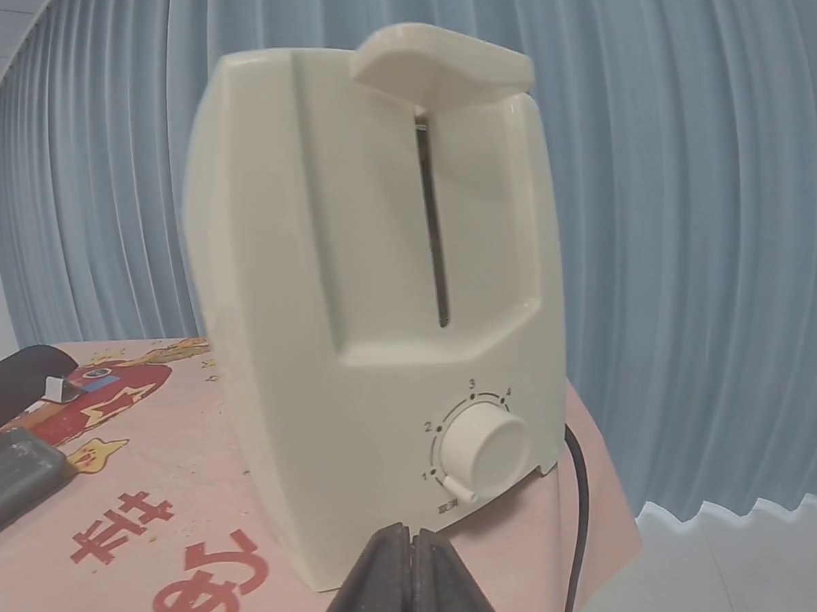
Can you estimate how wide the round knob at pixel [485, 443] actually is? 33 millimetres
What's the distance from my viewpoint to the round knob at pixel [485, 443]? 104 millimetres
